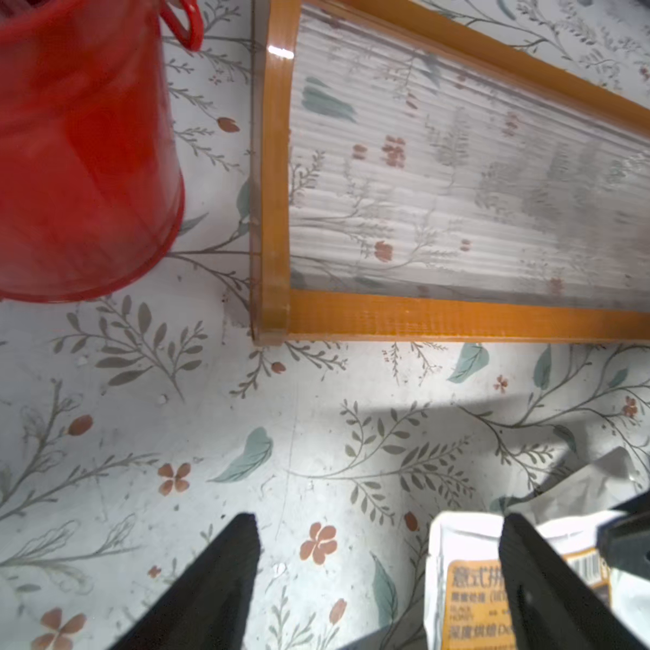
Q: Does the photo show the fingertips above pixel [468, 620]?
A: Yep.
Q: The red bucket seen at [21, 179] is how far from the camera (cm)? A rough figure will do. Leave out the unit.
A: 8
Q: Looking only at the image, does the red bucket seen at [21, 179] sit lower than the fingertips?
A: Nope.
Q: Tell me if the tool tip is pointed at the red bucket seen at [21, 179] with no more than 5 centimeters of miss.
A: Nope.
